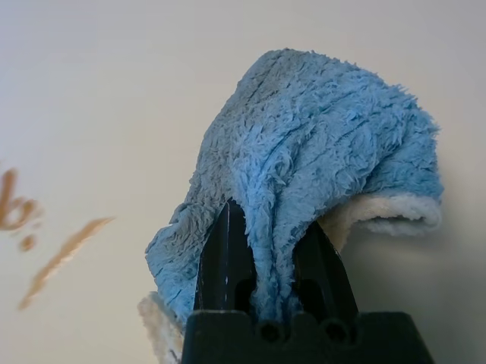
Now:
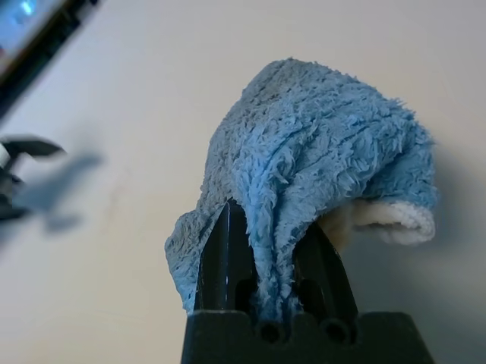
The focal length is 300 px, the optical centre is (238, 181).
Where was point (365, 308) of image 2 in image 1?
hidden
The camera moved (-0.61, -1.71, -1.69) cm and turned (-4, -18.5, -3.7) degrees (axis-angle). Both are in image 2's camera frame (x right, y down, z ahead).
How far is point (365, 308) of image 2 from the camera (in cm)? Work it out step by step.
Match in image 1: hidden, so can't triangulate
Depth by eye ≈ 15.9 cm
